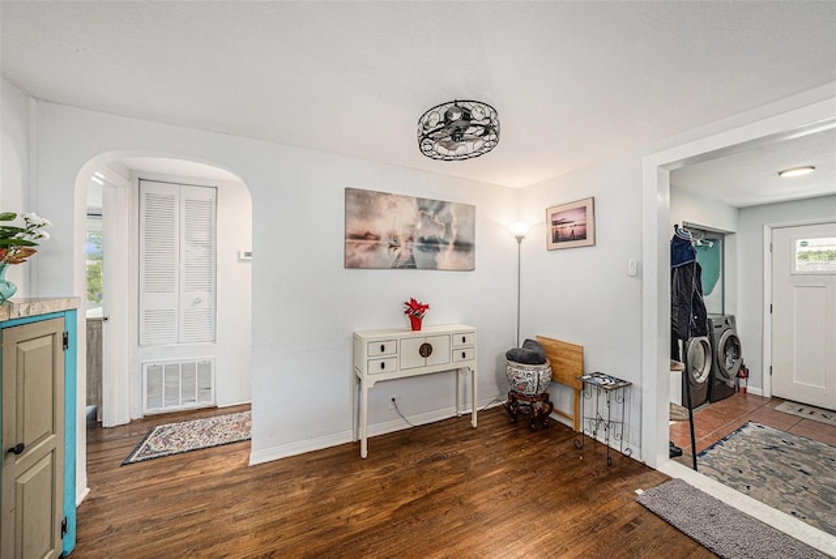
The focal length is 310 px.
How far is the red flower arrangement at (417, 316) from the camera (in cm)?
275.4
